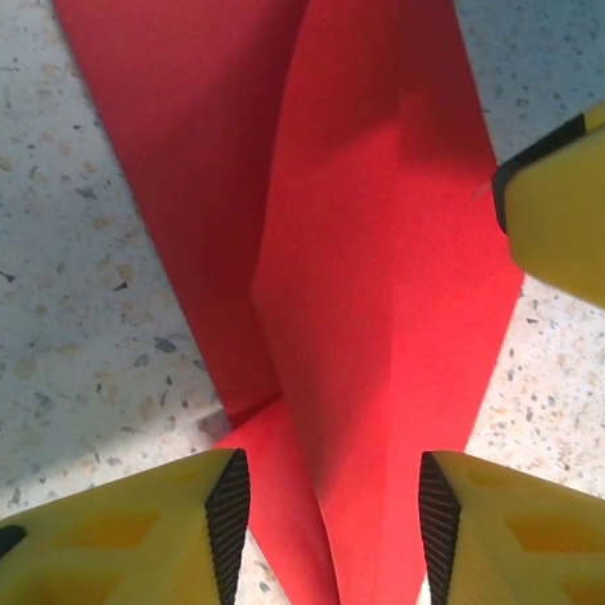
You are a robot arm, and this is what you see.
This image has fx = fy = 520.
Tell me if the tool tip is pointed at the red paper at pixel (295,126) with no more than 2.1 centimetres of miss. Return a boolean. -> False
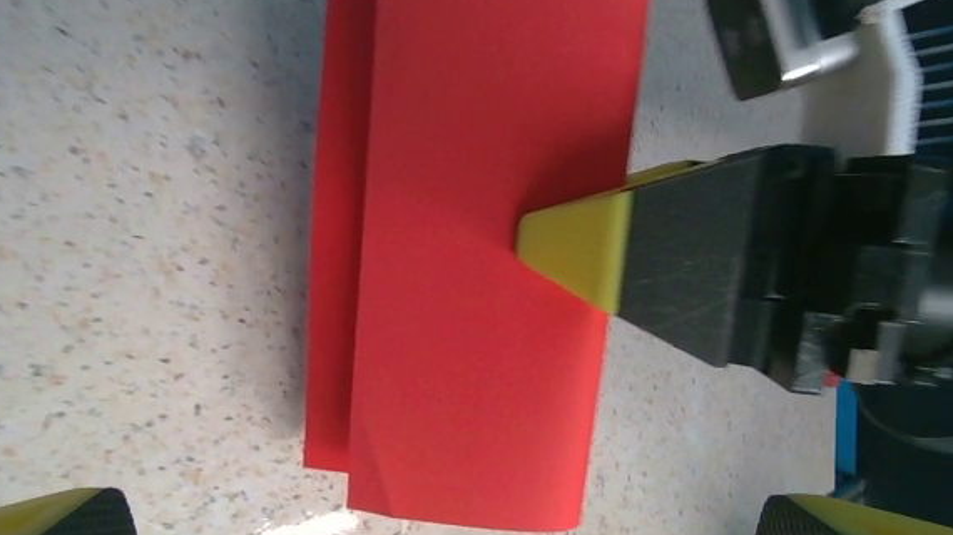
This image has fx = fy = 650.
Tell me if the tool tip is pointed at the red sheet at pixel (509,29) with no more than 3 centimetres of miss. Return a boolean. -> False
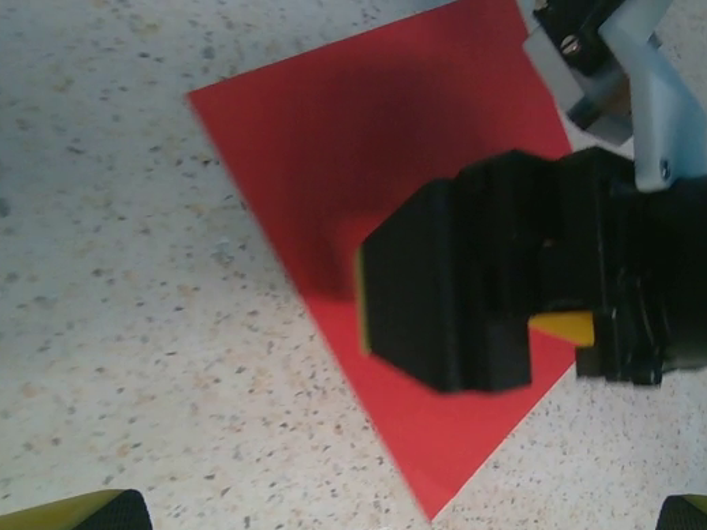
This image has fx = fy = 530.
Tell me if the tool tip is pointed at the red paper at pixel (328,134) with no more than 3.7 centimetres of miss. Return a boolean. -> False
